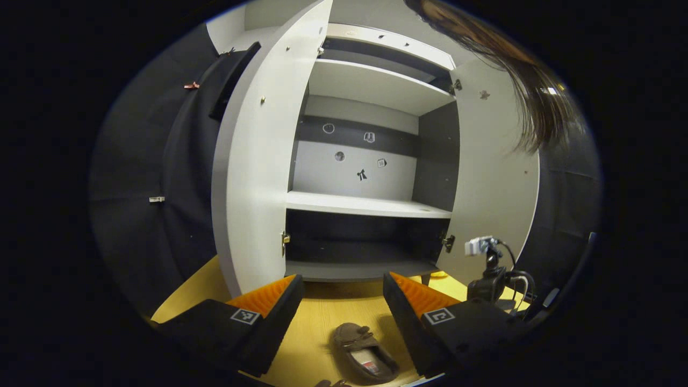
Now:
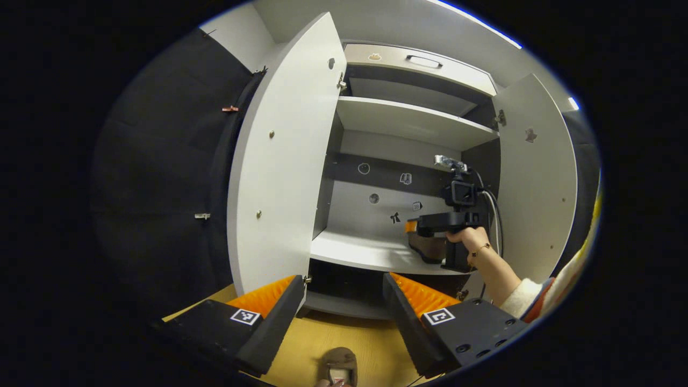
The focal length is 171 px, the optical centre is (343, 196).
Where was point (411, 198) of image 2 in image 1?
[376, 155]
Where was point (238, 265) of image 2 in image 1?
[235, 155]
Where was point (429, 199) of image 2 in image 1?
[392, 156]
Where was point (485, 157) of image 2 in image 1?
[442, 117]
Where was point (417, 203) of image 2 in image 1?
[382, 160]
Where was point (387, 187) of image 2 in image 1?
[352, 146]
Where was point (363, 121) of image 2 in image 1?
[330, 83]
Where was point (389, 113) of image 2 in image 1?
[358, 75]
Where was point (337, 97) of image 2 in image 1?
[315, 61]
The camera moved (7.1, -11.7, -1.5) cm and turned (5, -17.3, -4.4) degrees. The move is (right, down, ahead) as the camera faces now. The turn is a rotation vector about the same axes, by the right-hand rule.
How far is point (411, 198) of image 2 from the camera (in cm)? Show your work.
Match in image 1: (376, 155)
Lens distortion: too large to triangulate
Estimated depth ≈ 60.7 cm
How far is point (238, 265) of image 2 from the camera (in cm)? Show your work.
Match in image 1: (235, 155)
Lens distortion: too large to triangulate
Estimated depth ≈ 15.0 cm
